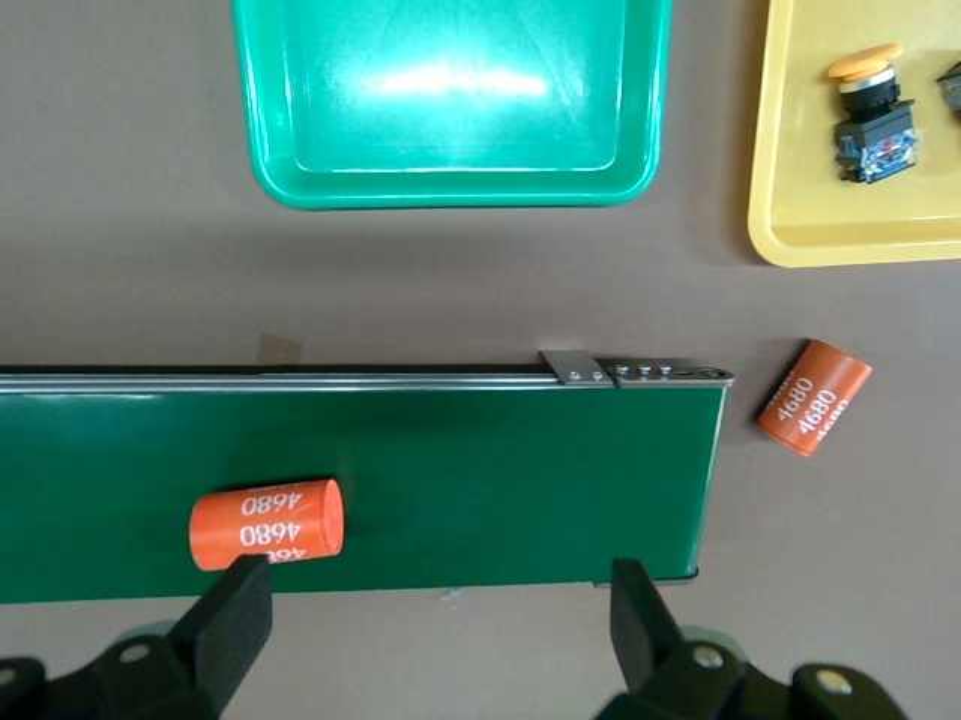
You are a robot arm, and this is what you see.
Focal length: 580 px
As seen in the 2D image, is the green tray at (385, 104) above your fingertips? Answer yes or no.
Yes.

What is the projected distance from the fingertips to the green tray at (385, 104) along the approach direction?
22.5 cm.

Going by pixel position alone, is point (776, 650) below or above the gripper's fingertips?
Below.

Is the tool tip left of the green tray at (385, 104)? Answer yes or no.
No.

